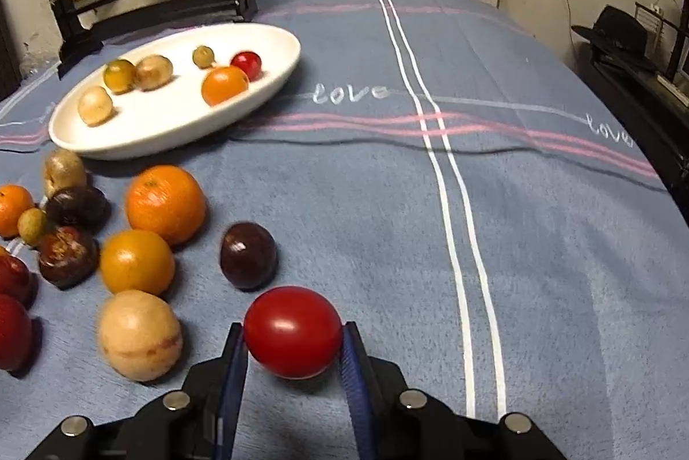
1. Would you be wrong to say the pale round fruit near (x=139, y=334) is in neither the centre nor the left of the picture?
yes
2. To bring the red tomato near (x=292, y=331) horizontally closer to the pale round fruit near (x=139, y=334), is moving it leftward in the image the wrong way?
no
